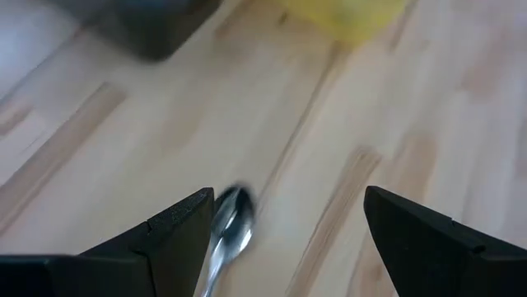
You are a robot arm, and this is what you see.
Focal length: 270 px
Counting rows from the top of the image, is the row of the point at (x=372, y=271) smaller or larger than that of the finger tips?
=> Larger.
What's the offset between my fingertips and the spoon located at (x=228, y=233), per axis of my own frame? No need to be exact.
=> Left 38 millimeters, down 70 millimeters, forward 70 millimeters.
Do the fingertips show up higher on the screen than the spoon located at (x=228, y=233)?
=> Yes.
